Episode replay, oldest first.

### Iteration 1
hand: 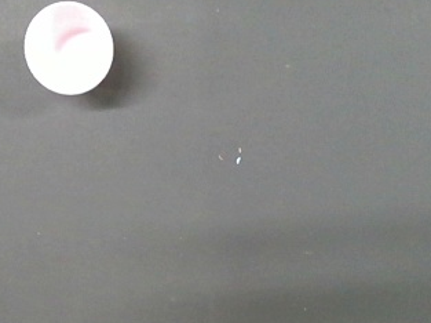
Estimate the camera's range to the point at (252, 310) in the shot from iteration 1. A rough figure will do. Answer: Roughly 59 centimeters from the viewpoint.

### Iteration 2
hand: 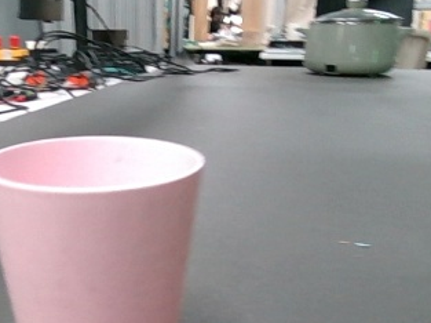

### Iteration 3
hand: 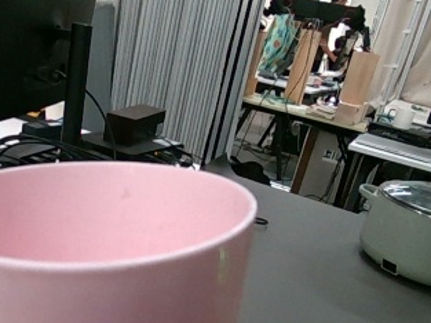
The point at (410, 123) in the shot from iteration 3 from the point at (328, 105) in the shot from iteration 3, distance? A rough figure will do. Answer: Just about 41 centimeters.
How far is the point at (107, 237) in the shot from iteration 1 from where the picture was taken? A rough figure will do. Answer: It's 56 centimeters away.
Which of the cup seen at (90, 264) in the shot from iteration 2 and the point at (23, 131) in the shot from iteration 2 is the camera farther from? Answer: That would be the point at (23, 131) in the shot from iteration 2.
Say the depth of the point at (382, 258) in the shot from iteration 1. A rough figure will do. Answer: Roughly 60 centimeters.
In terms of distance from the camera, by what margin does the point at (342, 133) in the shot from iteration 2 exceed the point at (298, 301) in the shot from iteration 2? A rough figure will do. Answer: 44 centimeters more distance.
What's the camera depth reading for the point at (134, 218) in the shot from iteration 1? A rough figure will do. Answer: Depth: 56 centimeters.
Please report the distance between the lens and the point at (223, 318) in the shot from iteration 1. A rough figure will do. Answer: I'd say 59 centimeters.
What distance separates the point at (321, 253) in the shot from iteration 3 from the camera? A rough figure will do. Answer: The point at (321, 253) in the shot from iteration 3 sits about 105 centimeters away.
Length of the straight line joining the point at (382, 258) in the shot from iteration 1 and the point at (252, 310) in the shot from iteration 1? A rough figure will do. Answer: About 15 centimeters apart.
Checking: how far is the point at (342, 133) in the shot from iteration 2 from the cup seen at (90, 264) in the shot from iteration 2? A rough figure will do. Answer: approx 58 centimeters
